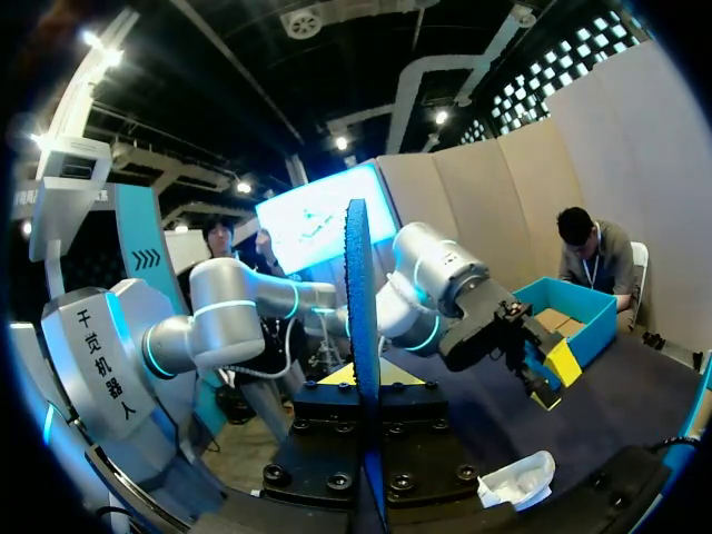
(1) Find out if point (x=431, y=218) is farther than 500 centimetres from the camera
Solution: no
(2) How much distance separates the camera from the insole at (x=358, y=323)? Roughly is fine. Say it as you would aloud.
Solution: eight centimetres
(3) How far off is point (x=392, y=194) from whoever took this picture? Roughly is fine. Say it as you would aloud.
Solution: one hundred ninety centimetres
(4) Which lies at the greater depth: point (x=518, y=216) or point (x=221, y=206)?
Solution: point (x=221, y=206)
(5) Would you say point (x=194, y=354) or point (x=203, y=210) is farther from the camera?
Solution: point (x=203, y=210)
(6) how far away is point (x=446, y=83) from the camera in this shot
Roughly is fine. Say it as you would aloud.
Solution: three hundred thirty-seven centimetres
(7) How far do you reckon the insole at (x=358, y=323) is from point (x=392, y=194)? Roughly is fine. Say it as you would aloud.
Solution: one hundred ninety-five centimetres
